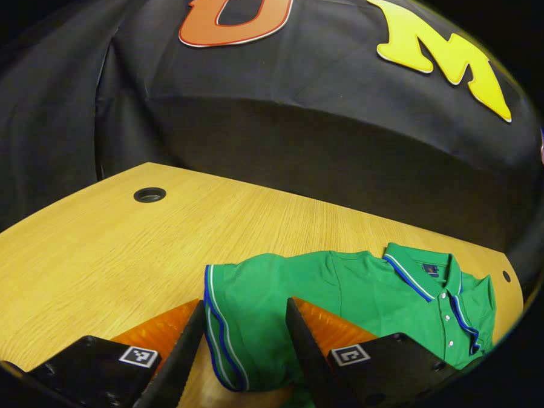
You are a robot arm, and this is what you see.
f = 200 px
(1) Tell me if the striped cuff @ column 220, row 330 is farther away than the point at column 172, row 156. True or false?
Solution: false
(2) Tell me if the point at column 307, row 121 is farther away than the point at column 247, row 183. True or false?
Solution: false
(3) Tell me if the point at column 194, row 177 is farther away than the point at column 239, row 123. True or false?
Solution: true
(4) Tell me if the point at column 184, row 273 is farther away than the point at column 288, row 104. True or false?
Solution: false
(5) How far is the striped cuff @ column 220, row 330 from the point at column 247, row 183? In millimetres, please. Just the number.
Solution: 288
(6) For the log: distance between the point at column 172, row 156 and the point at column 184, row 273? In millimetres, please. Just the number.
Solution: 314
